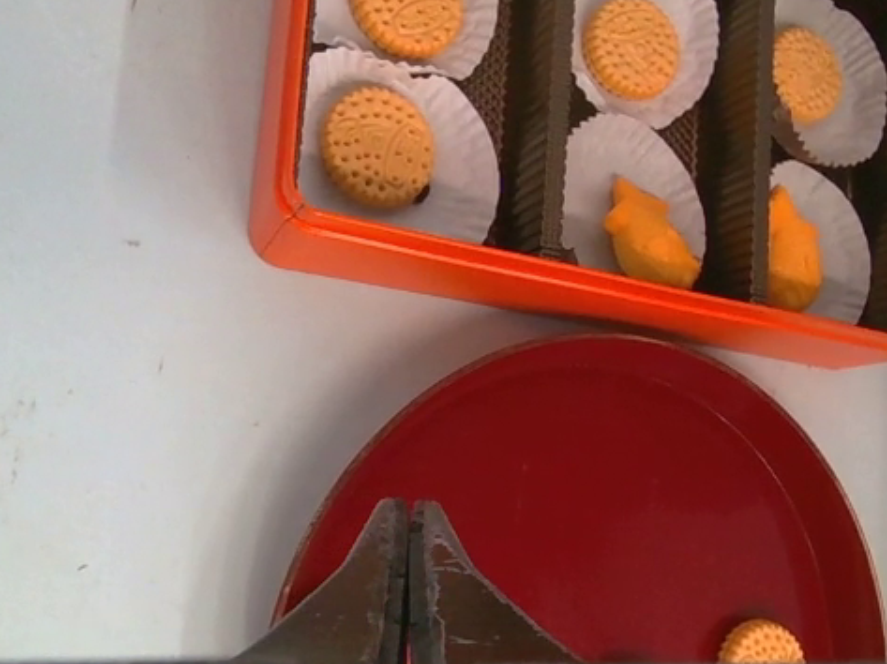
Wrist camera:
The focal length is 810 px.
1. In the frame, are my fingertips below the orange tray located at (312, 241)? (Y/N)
Y
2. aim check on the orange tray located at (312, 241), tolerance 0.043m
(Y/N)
N
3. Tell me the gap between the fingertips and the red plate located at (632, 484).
0.235m
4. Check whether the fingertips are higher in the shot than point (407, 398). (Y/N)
N
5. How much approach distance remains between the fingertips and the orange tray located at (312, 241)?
0.145m
